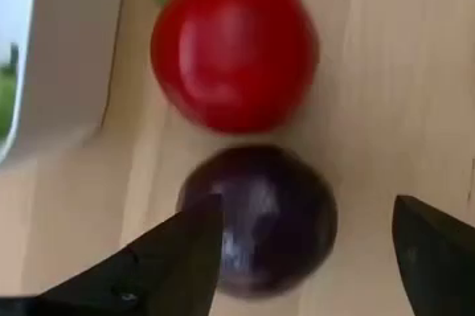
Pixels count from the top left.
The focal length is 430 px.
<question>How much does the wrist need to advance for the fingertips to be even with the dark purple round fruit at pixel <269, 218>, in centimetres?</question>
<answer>4.8 centimetres</answer>
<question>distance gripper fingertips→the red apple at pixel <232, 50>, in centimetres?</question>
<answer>7.2 centimetres</answer>
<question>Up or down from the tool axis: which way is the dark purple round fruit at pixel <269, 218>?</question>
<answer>down</answer>
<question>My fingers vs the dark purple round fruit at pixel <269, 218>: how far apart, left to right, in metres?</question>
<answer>0.012 metres to the left</answer>
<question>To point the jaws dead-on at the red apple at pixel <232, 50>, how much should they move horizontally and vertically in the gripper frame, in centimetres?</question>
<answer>2.5 centimetres to the left, 3.2 centimetres up</answer>
